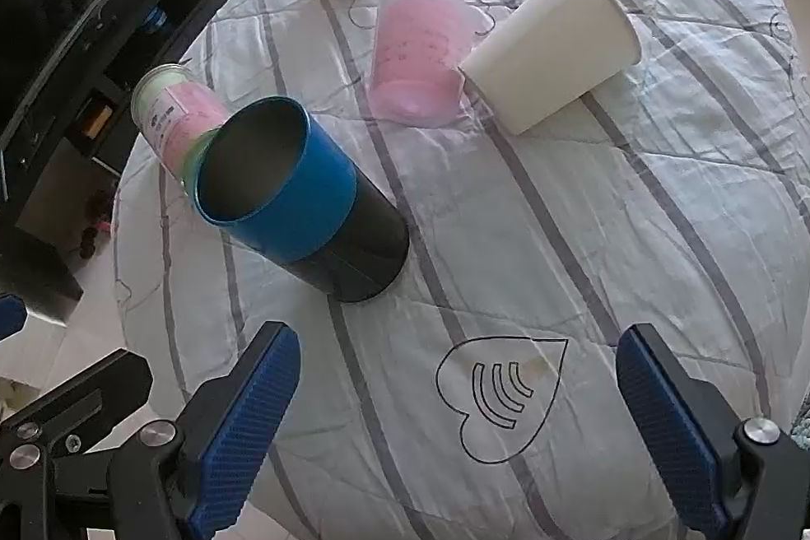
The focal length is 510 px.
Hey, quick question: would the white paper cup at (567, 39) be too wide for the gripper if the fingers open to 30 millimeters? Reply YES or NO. YES
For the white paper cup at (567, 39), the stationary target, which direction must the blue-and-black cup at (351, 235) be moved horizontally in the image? Right
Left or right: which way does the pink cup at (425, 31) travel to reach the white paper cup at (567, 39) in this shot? Right
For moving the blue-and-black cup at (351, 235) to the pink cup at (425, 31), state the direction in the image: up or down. Up
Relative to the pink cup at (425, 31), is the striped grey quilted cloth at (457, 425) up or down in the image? Down
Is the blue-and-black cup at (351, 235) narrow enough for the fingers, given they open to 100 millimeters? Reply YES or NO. YES
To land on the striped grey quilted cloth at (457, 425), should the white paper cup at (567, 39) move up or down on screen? Down
